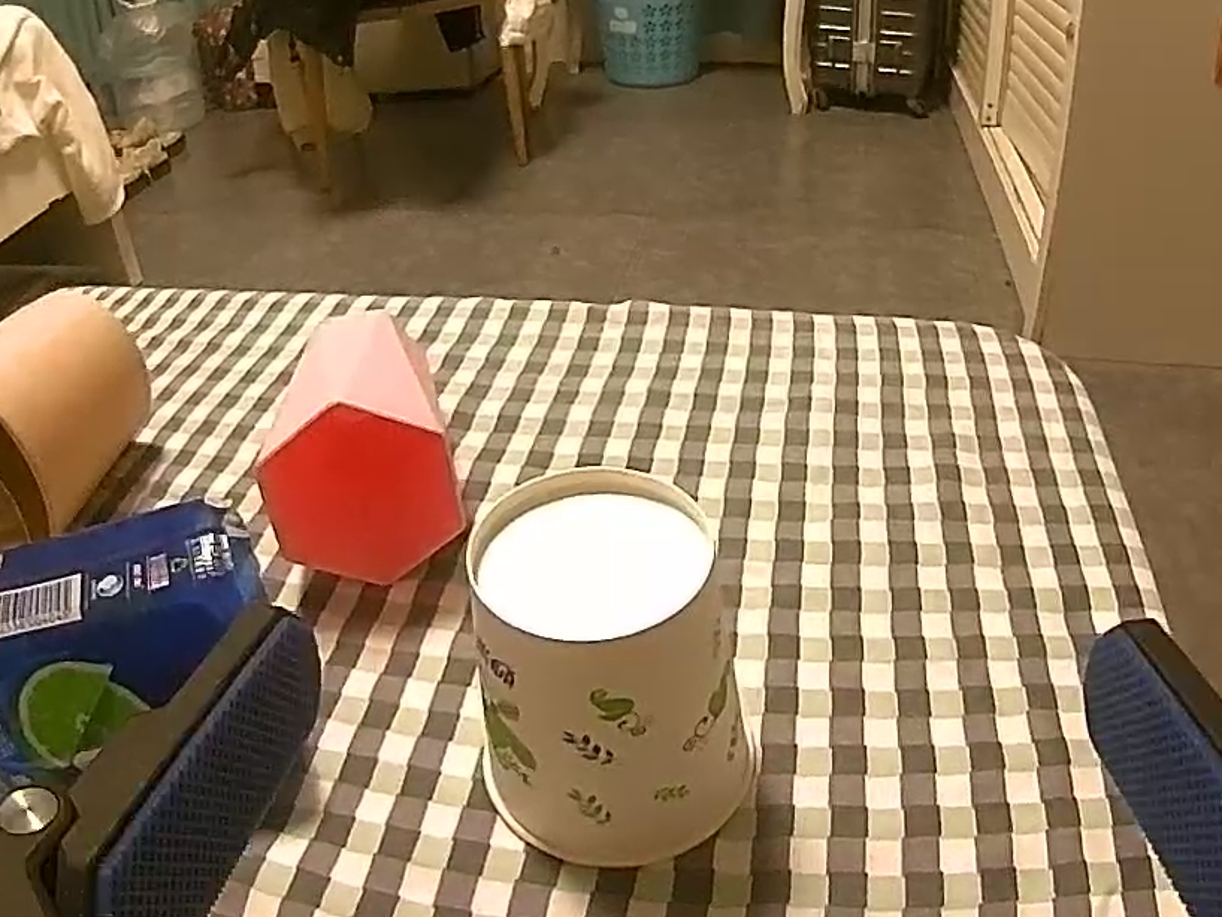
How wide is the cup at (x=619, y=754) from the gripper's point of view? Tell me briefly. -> The breadth of the cup at (x=619, y=754) is about 5.7 centimeters.
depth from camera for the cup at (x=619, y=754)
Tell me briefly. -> The cup at (x=619, y=754) has a depth from the camera of 18.5 centimeters.
